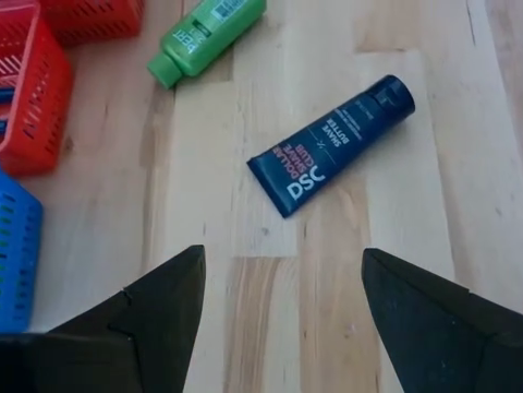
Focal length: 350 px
Q1. For a loop over y counting down from height-1 in top-left-origin pixel coordinates, which is reached first, the dark tube located at column 331, row 158 or the green bottle located at column 207, row 38?
A1. The dark tube.

Q2. If a robot used the green bottle located at column 207, row 38's position as its estimate of where the dark tube located at column 331, row 158 is, which way would that estimate be off in the image, right or left?
A2. Left.

Q3. Does the dark tube located at column 331, row 158 sit sideways between the green bottle located at column 207, row 38 and the image's left edge?
A3. No.

Q4. Suppose the image is rotated 180 degrees. Which of the dark tube located at column 331, row 158 or the green bottle located at column 207, row 38 would end up nearer the bottom edge?
A4. The green bottle.

